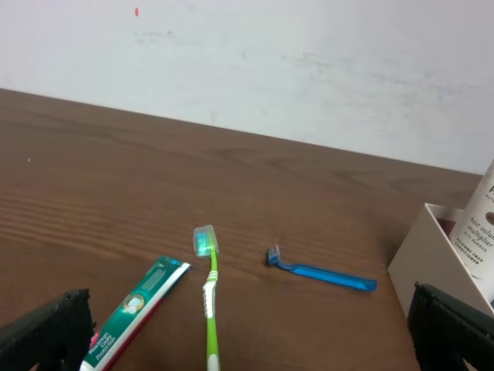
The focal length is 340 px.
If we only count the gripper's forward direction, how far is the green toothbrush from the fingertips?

Something like 20.2cm.

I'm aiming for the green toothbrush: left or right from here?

Left, judging by the image.

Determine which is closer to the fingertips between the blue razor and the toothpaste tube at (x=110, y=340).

The answer is the toothpaste tube.

